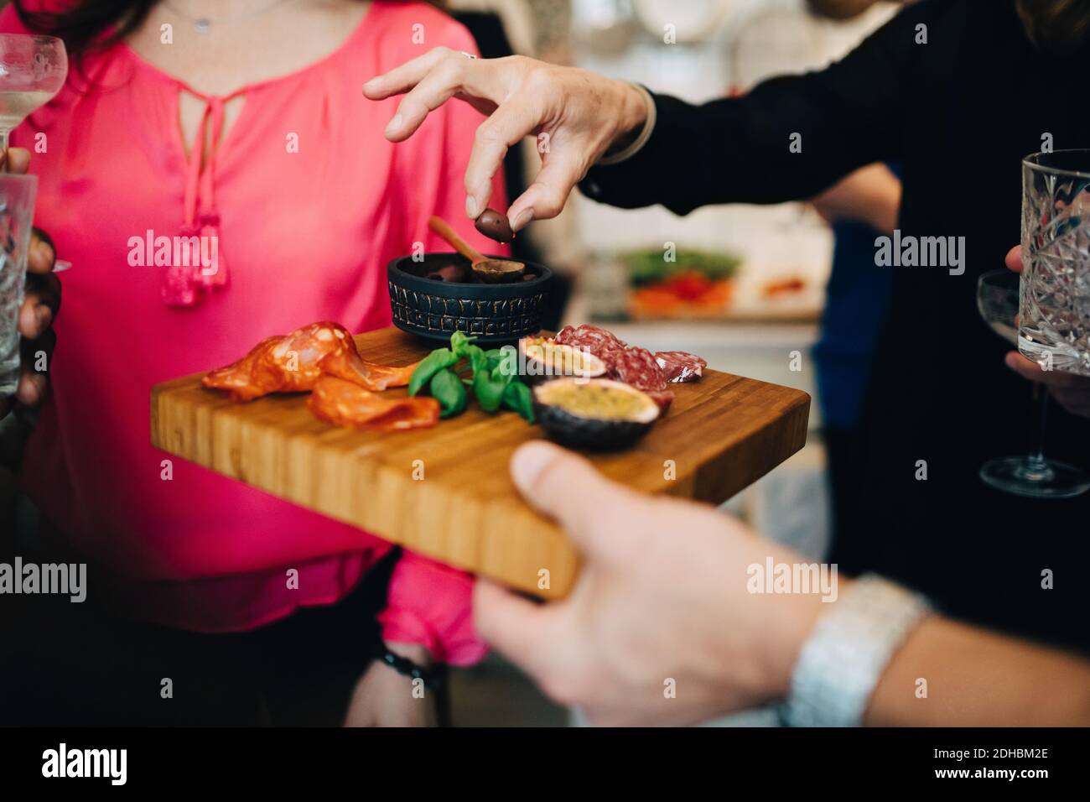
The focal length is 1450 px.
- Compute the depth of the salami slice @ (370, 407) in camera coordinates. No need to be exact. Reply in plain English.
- I'd estimate 62 centimeters.
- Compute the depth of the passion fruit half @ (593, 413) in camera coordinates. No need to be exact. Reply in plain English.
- I'd estimate 61 centimeters.
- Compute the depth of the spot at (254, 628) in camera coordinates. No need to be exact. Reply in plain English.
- I'd estimate 78 centimeters.
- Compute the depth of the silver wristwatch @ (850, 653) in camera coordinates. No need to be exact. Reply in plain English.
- I'd estimate 52 centimeters.
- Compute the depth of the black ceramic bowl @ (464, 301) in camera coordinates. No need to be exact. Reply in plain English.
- I'd estimate 70 centimeters.
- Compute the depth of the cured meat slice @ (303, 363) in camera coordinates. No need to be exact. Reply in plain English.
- I'd estimate 66 centimeters.
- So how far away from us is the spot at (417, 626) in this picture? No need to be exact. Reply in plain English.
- The camera is 74 centimeters from the spot at (417, 626).
